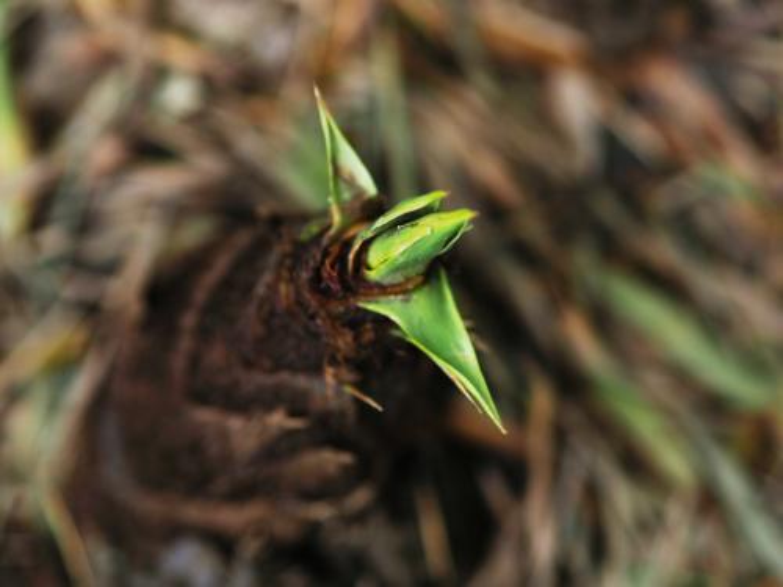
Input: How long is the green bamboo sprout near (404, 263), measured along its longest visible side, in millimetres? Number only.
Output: 69
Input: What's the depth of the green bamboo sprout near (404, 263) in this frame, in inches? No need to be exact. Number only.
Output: 11
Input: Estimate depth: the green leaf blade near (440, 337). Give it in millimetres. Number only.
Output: 277
